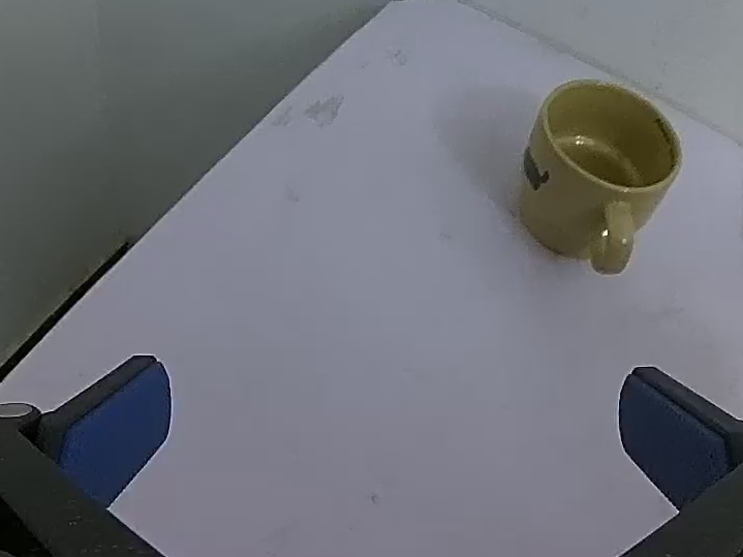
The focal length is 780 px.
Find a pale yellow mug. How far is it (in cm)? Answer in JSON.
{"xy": [590, 209], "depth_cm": 41.8}
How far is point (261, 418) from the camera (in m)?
0.371
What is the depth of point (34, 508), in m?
0.072
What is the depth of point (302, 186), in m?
0.470
